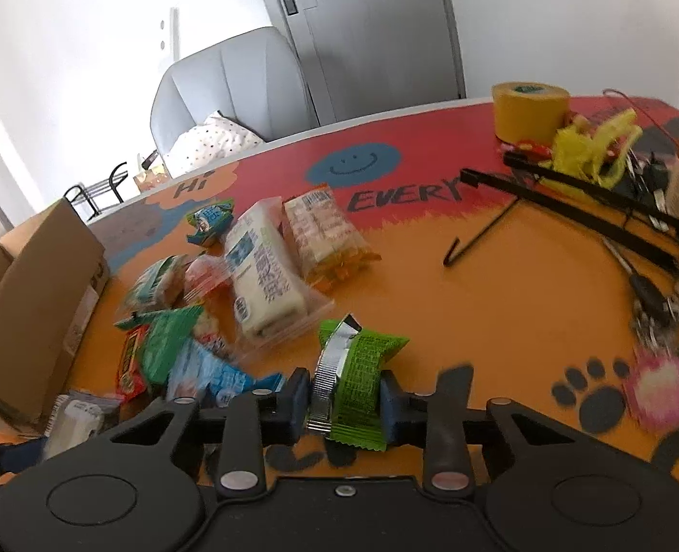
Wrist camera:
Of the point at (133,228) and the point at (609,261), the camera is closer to the point at (609,261).
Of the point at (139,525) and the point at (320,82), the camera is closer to the point at (139,525).
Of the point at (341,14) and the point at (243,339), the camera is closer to the point at (243,339).
